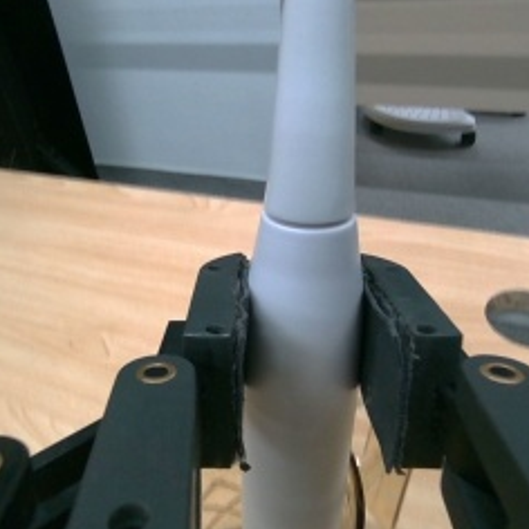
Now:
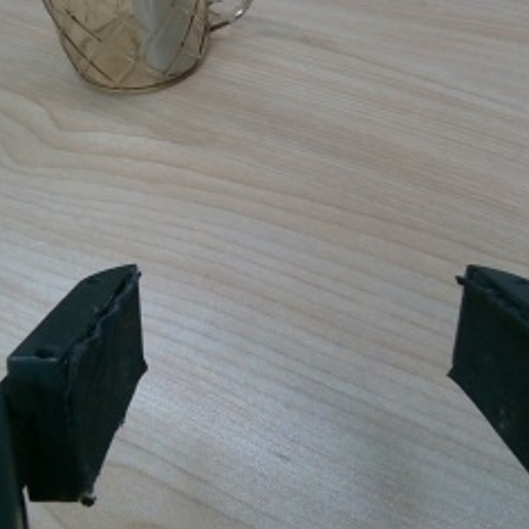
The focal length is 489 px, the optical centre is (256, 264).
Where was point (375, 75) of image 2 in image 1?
out of view
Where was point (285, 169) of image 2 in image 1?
out of view
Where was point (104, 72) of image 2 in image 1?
out of view
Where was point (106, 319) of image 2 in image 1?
on the gripper
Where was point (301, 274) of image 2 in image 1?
out of view
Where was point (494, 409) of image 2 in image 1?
on the gripper
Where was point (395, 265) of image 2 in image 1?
out of view
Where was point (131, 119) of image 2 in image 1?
out of view
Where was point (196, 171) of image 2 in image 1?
out of view
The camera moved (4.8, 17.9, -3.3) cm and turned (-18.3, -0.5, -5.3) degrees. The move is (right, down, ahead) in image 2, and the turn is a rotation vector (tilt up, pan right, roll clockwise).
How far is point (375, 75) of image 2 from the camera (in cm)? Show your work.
Match in image 1: out of view, so can't triangulate
Depth by eye: about 23.1 cm
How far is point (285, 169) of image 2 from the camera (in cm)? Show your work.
Match in image 1: out of view, so can't triangulate
Depth by eye: about 19.9 cm
